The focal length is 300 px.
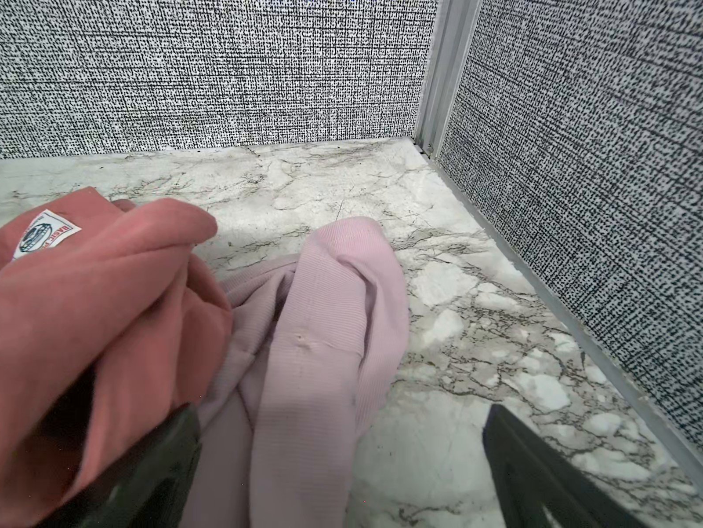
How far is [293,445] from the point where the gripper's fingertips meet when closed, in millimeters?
48

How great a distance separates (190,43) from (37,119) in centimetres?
20.0

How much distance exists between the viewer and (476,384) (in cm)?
19.3

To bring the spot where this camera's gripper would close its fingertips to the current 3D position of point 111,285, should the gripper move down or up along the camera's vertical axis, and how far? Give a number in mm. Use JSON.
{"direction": "up", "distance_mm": 42}

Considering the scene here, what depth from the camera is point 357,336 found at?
0.550 feet

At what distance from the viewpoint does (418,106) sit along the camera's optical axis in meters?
0.442

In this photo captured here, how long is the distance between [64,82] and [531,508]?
515 millimetres

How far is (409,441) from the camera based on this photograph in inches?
6.64

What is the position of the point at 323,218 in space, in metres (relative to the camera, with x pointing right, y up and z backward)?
(-0.029, 0.044, -0.295)

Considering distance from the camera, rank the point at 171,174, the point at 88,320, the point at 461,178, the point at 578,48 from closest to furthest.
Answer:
1. the point at 88,320
2. the point at 578,48
3. the point at 171,174
4. the point at 461,178

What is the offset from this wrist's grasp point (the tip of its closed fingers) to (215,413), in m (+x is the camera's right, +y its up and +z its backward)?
(-0.061, -0.018, -0.043)

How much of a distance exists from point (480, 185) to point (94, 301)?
41.5 cm

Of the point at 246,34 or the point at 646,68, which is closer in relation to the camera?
the point at 646,68

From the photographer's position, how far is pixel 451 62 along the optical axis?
39.4 centimetres

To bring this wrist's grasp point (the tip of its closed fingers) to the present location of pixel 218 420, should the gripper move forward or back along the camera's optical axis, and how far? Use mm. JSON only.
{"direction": "forward", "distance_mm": 44}

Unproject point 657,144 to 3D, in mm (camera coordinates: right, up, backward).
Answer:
(221, 81, -215)

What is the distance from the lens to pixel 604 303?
0.269 metres

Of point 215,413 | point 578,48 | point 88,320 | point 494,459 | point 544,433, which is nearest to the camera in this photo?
point 88,320

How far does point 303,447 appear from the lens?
130mm

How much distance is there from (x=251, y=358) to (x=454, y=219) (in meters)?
0.237

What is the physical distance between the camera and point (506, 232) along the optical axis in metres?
0.365

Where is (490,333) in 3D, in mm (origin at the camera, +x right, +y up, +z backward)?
(100, -47, -219)

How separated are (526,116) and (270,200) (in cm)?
28.4

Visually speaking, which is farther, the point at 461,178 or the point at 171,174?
the point at 461,178

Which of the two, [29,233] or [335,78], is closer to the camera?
[29,233]

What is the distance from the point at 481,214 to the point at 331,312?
30.6 cm

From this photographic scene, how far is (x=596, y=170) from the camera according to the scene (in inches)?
10.12
